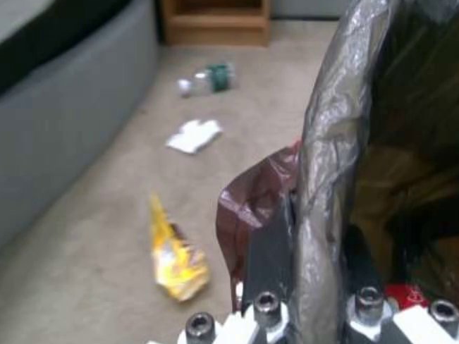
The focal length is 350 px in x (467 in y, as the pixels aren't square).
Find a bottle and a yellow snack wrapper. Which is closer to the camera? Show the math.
Bottle: at (216, 78), depth ≈ 105.3 cm
Yellow snack wrapper: at (181, 265), depth ≈ 57.4 cm
Compare the depths: 57.4 < 105.3
Closer: yellow snack wrapper
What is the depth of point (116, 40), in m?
0.840
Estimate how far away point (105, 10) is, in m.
0.838
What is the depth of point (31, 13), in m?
0.588
